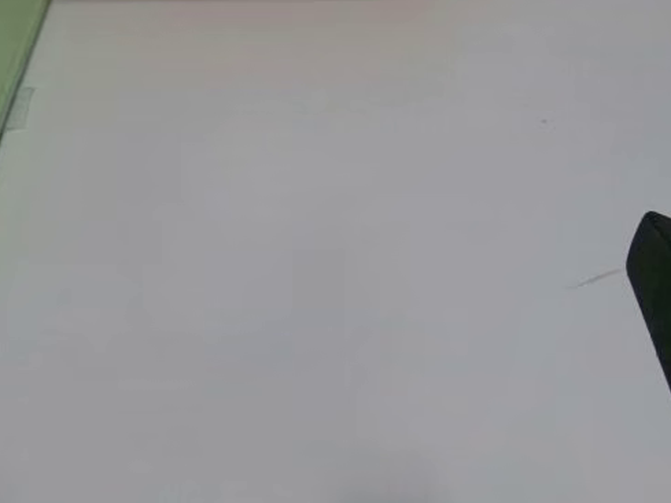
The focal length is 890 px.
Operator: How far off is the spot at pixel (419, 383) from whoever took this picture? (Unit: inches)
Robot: About 9.6in.
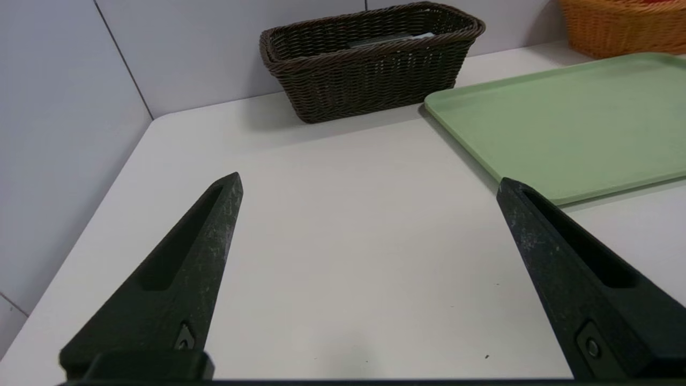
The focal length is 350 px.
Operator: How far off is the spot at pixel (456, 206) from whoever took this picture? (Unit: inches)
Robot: About 12.6in.
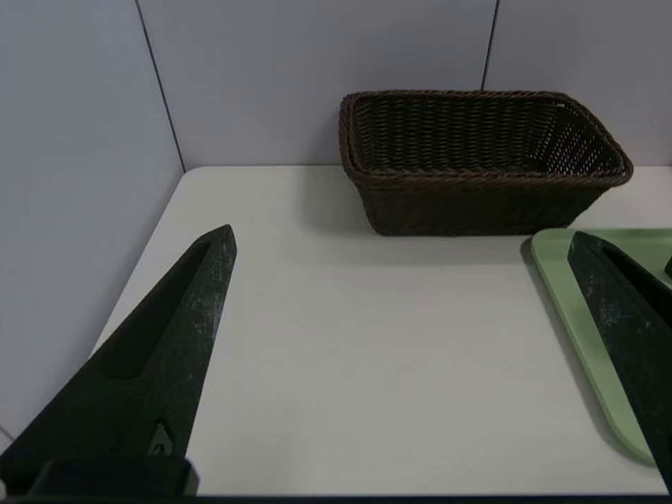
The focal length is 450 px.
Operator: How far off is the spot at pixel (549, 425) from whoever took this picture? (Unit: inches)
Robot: About 13.2in.
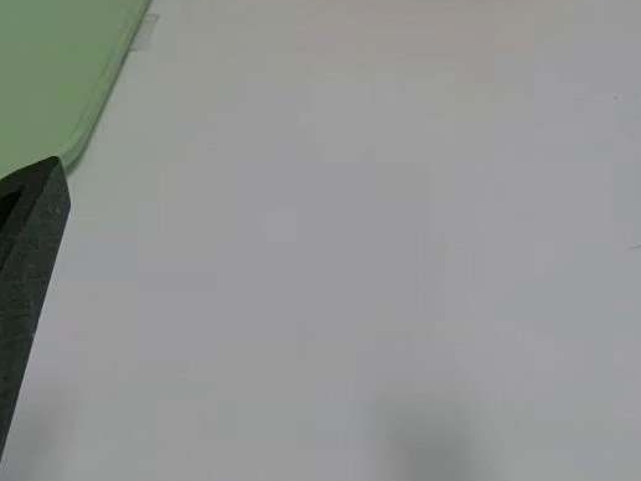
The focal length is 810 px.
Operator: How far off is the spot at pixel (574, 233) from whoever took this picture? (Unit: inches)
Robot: About 10.7in.
